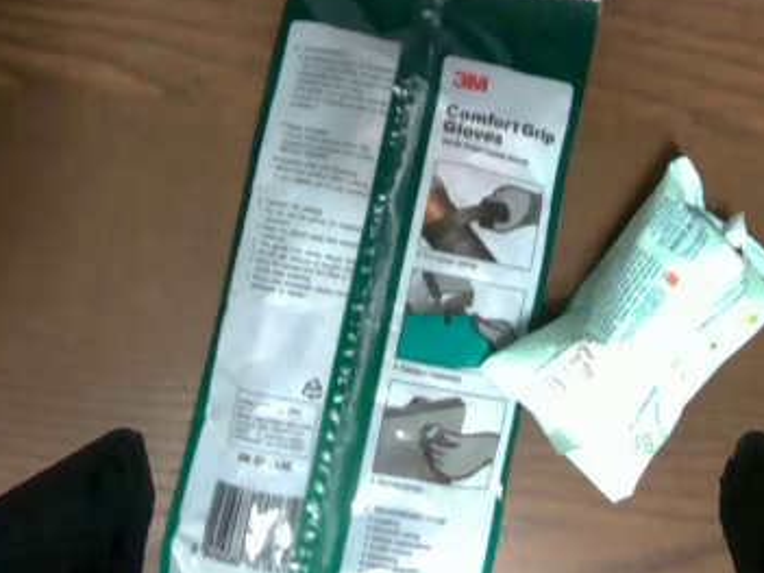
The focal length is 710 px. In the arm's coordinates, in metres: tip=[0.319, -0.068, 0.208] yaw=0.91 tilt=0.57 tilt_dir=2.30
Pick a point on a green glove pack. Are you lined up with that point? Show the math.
Green glove pack: at (336, 506)
Where the gripper would land: (374, 352)
Gap right in the image ~ -0.014 m
Gap up in the image ~ -0.062 m
Image right, in the arm's axes = (cos(yaw), sin(yaw)) = (cos(0.91), sin(0.91)) = (0.614, 0.790)
Image up, in the arm's axes = (-sin(yaw), cos(yaw)) = (-0.790, 0.614)
Move = gap right * image right + gap up * image up = -0.014 * (0.614, 0.790) + (-0.062) * (-0.790, 0.614) = (0.040, -0.049) m
Goal = tip + move = (0.319, -0.068) + (0.040, -0.049) = (0.359, -0.117) m
Length of the move = sqrt(0.040**2 + (-0.049)**2) = 0.063 m
Lined up (within 0.02 m)? 0.063 >= 0.02, so no
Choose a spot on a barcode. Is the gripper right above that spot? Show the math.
Barcode: at (249, 526)
Where the gripper would land: (374, 352)
Gap right in the image ~ -0.048 m
Gap up in the image ~ -0.068 m
Image right, in the arm's axes = (cos(yaw), sin(yaw)) = (cos(0.91), sin(0.91)) = (0.614, 0.790)
Image up, in the arm's axes = (-sin(yaw), cos(yaw)) = (-0.790, 0.614)
Move = gap right * image right + gap up * image up = -0.048 * (0.614, 0.790) + (-0.068) * (-0.790, 0.614) = (0.024, -0.080) m
Goal = tip + move = (0.319, -0.068) + (0.024, -0.080) = (0.343, -0.148) m
Length of the move = sqrt(0.024**2 + (-0.080)**2) = 0.084 m
Lined up (within 0.02 m)? 0.084 >= 0.02, so no
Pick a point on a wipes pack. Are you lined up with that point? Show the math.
Wipes pack: at (684, 288)
Where the gripper would land: (374, 352)
Gap right in the image ~ 0.124 m
Gap up in the image ~ 0.027 m
Image right, in the arm's axes = (cos(yaw), sin(yaw)) = (cos(0.91), sin(0.91)) = (0.614, 0.790)
Image up, in the arm's axes = (-sin(yaw), cos(yaw)) = (-0.790, 0.614)
Move = gap right * image right + gap up * image up = 0.124 * (0.614, 0.790) + 0.027 * (-0.790, 0.614) = (0.055, 0.115) m
Goal = tip + move = (0.319, -0.068) + (0.055, 0.115) = (0.374, 0.047) m
Length of the move = sqrt(0.055**2 + 0.115**2) = 0.127 m
Lined up (within 0.02 m)? 0.127 >= 0.02, so no
